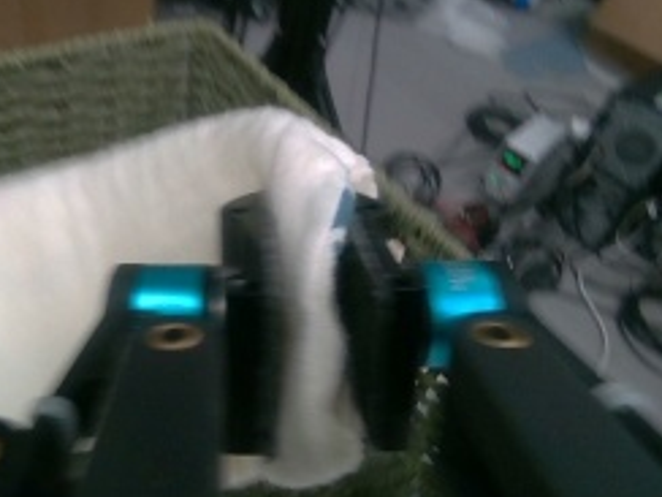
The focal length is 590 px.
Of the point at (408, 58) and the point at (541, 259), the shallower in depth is the point at (541, 259).
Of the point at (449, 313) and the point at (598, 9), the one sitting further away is the point at (598, 9).
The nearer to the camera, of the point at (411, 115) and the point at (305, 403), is the point at (305, 403).
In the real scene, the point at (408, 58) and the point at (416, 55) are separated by 0.04 m, point to point.
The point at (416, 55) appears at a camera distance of 2.05 m.
